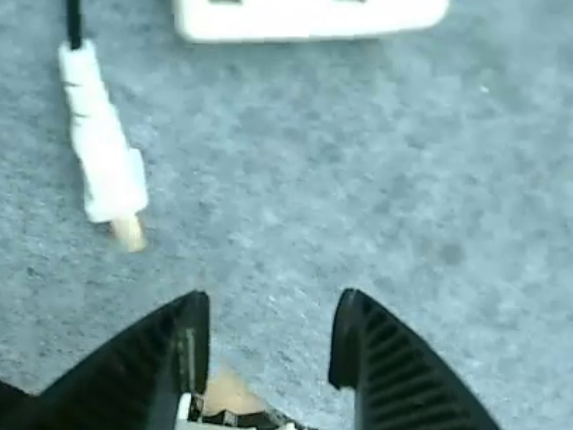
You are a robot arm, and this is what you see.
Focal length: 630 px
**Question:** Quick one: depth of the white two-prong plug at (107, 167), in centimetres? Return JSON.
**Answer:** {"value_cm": 15.0}

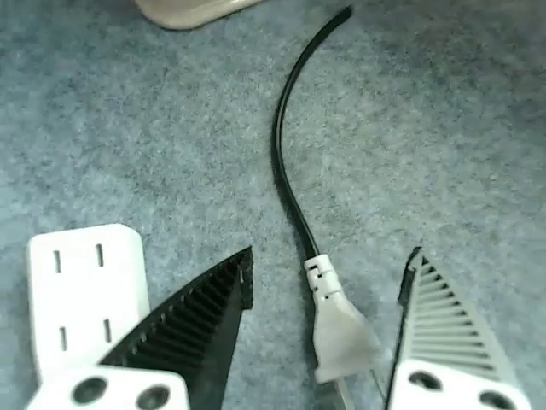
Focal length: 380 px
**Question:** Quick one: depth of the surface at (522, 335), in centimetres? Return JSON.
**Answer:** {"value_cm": 13.8}

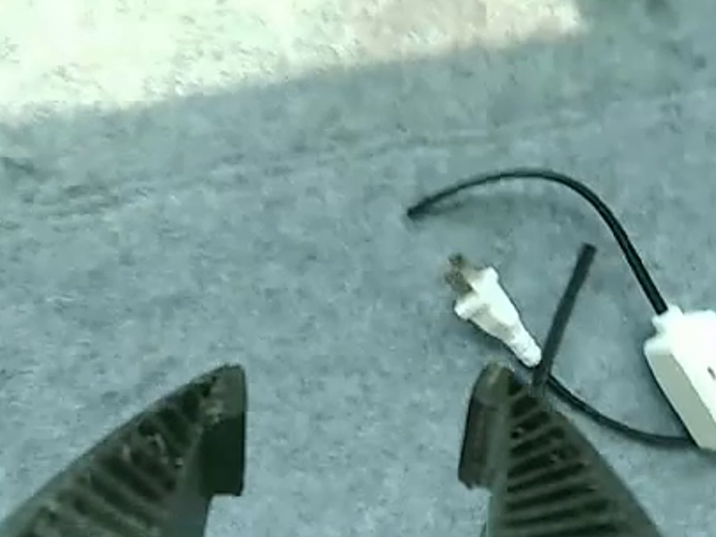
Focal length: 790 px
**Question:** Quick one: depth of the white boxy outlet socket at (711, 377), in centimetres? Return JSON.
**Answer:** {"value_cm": 31.0}

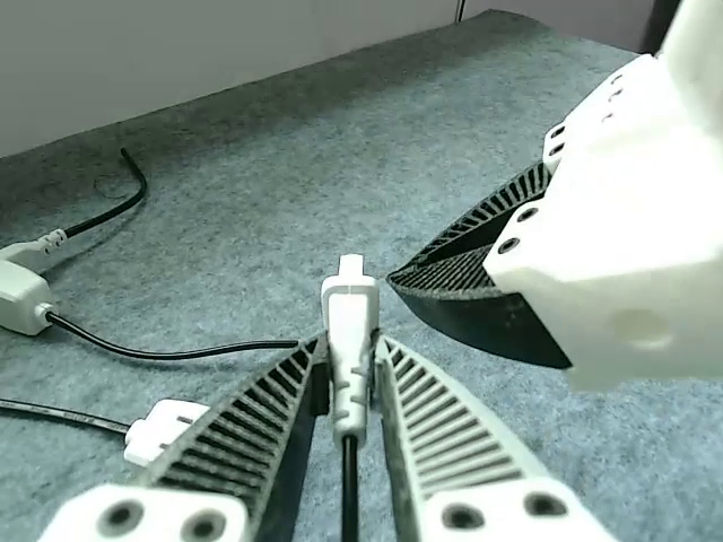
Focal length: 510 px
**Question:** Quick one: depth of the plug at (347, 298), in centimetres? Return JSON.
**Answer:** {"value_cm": 12.7}

